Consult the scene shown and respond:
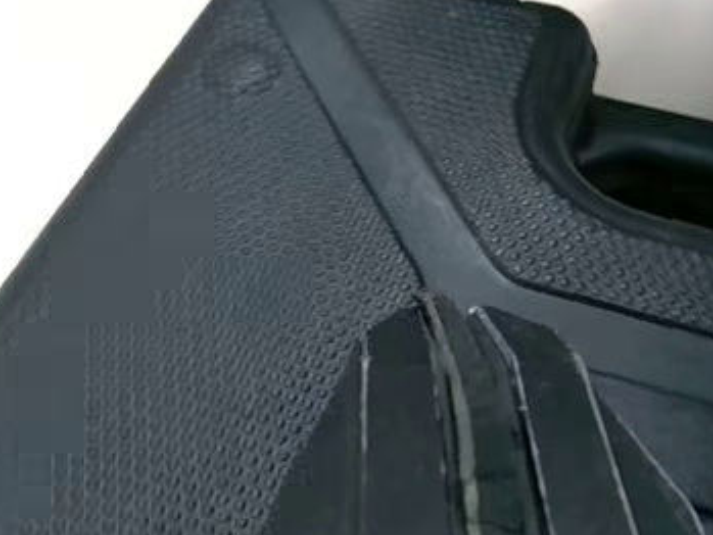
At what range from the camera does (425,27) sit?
0.460 feet

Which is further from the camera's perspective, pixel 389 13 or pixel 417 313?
pixel 389 13

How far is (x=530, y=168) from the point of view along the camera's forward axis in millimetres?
119

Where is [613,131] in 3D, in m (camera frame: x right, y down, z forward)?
(0.046, -0.024, 0.143)

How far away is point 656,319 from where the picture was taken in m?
0.10

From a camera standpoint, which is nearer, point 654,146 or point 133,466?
point 133,466

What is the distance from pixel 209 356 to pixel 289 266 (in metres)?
0.02

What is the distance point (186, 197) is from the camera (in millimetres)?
131

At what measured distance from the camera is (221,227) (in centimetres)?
12.4

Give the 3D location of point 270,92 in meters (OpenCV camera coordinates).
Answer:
(-0.014, -0.029, 0.141)

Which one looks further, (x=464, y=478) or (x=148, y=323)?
(x=148, y=323)

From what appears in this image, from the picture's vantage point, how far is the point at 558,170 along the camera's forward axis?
0.12 m

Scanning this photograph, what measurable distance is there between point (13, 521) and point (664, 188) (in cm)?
11.8

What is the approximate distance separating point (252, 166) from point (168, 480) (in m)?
0.05

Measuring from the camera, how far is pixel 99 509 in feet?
0.32

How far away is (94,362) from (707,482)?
0.08 m

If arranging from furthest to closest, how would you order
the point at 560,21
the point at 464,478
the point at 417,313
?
the point at 560,21, the point at 417,313, the point at 464,478

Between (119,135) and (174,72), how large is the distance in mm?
16

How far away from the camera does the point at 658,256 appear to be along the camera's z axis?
0.357ft

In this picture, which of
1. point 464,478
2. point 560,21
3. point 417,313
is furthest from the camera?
point 560,21

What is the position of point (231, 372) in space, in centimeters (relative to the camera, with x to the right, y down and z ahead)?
(-1.6, 1.4, 10.6)

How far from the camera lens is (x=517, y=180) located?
118 mm

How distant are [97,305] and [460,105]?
2.47 inches
